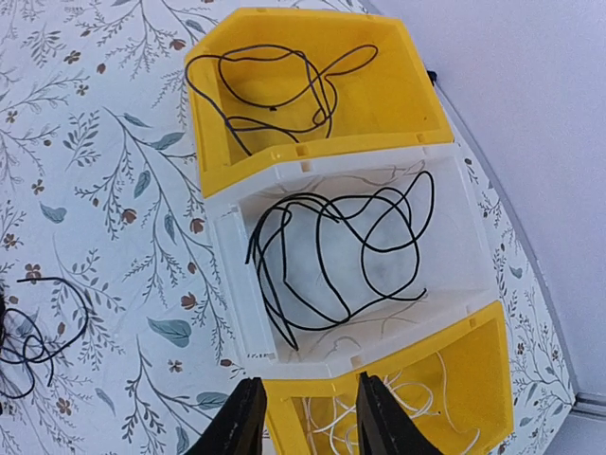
[request] is the white bin near (455, 270) down or up from the yellow bin near (388, 108) in the photo? one word answer
[reply] down
[request] are my fingertips right of the white bin near (455, 270)? Write 1 for yes and 0 for no.
[reply] 0
[request] Quick check: if the gripper pushes 30 cm straight ahead, do the fingertips go beyond the yellow bin near (388, 108)? Write 1 for yes and 0 for no.
[reply] 1
[request] Is the yellow bin near (388, 108) positioned right of where the gripper is? Write 1 for yes and 0 for no.
[reply] 1
